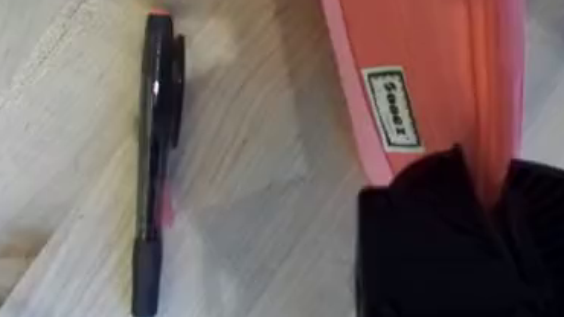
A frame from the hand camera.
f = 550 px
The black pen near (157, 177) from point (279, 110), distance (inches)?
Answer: That's roughly 2.3 in.
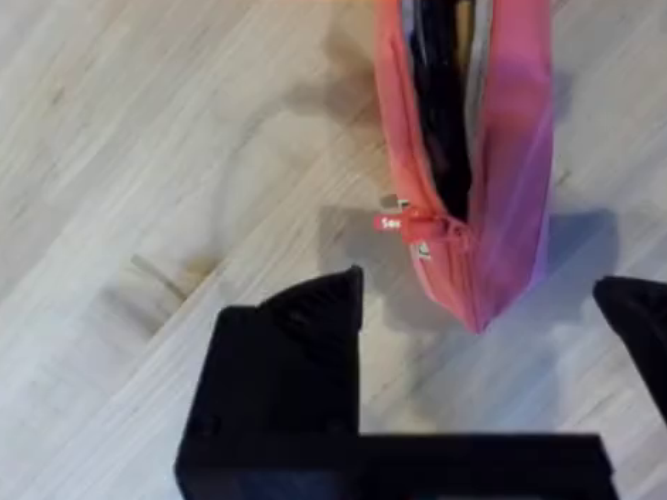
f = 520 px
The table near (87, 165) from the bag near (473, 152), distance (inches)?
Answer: That's roughly 9.9 in.
